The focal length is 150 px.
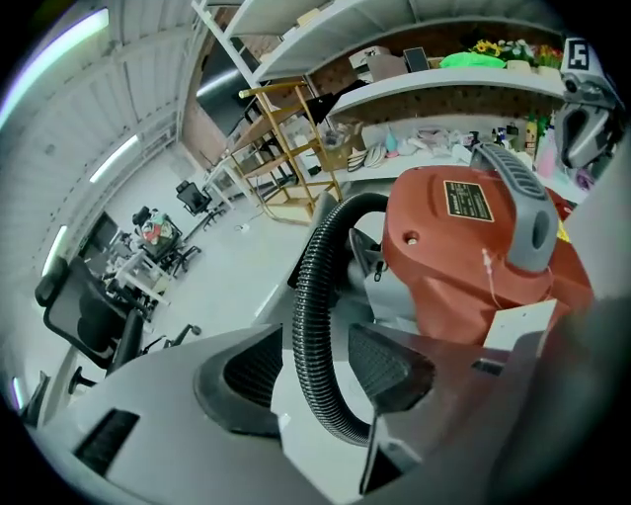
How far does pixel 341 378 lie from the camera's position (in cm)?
39.0

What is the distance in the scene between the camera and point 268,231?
1286mm

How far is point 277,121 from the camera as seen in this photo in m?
0.640

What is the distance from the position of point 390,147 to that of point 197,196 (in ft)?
12.469

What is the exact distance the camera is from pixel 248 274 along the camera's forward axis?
39.48 inches

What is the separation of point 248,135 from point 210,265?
1362 millimetres

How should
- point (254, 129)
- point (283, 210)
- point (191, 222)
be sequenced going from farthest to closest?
point (191, 222) → point (283, 210) → point (254, 129)

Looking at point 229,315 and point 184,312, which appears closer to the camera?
point 229,315

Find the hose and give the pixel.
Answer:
[314,295]

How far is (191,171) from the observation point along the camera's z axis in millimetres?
3441

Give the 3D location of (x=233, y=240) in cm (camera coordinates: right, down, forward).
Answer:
(-92.9, -13.4, 157.7)

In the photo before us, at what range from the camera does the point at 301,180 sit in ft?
2.371

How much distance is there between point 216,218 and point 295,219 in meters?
3.010

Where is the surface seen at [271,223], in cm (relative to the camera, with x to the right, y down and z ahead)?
(-41.8, -27.0, 136.5)

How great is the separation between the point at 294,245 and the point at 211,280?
92.1cm

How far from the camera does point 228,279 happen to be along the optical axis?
1.091 meters

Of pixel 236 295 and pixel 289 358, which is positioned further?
pixel 236 295

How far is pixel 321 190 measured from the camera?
105.3 centimetres
